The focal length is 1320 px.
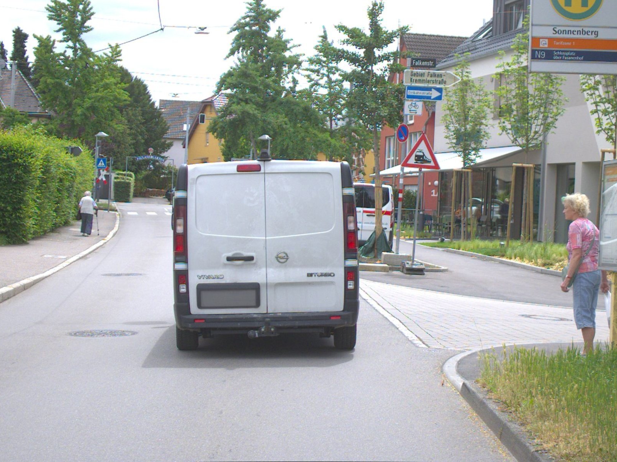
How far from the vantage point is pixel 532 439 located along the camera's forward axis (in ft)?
26.6

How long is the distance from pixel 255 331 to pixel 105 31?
65734mm

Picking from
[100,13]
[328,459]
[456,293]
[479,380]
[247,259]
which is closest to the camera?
[328,459]

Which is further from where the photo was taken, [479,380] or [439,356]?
[439,356]

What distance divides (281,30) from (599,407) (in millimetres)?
70328

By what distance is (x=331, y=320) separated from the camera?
12.5 m

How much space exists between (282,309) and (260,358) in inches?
36.3

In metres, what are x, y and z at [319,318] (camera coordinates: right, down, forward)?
(0.10, 0.83, 12.51)

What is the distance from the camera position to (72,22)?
7540cm

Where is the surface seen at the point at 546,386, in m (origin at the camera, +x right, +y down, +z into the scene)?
(1.66, 1.08, 9.26)

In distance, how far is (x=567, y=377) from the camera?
9312 mm

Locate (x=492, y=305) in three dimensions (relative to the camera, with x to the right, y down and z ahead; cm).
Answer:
(302, 121, 2171)

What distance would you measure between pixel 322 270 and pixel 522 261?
67.2 ft

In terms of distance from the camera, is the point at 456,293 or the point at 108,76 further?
the point at 108,76

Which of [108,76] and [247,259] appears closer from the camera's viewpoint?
[247,259]

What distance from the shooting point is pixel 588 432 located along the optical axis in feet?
25.1

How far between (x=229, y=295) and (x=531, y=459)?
16.8 feet

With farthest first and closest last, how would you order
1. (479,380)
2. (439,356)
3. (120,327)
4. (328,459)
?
(120,327) > (439,356) > (479,380) > (328,459)

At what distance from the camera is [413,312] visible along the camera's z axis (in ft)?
61.9

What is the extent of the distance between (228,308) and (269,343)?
526 millimetres

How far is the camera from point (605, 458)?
23.1ft

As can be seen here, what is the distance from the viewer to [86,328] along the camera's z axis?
16.4m

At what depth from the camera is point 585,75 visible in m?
10.5
